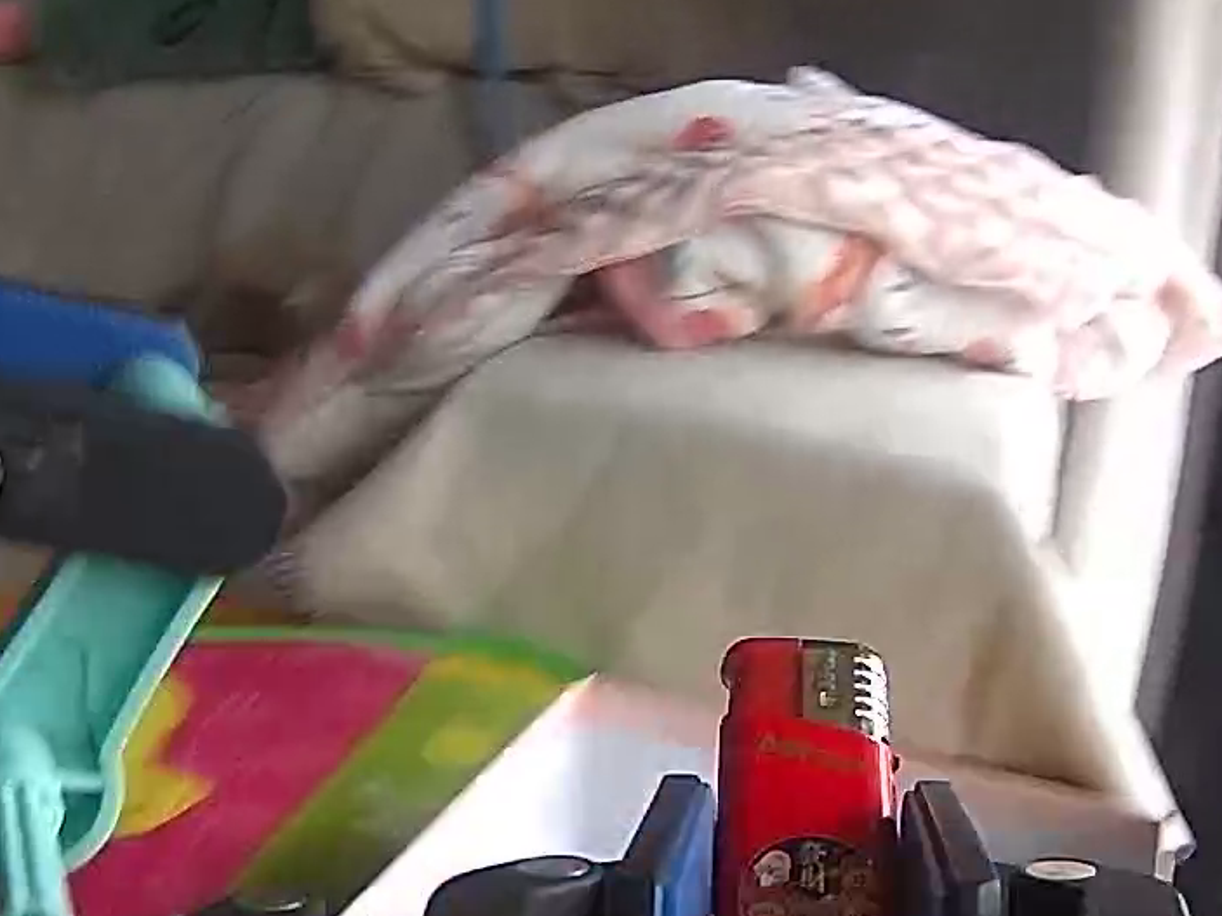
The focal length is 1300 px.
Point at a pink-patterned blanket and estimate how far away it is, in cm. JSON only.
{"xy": [718, 211], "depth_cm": 53.3}
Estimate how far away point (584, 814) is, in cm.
43.1
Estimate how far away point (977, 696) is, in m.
0.521
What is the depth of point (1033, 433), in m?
0.551
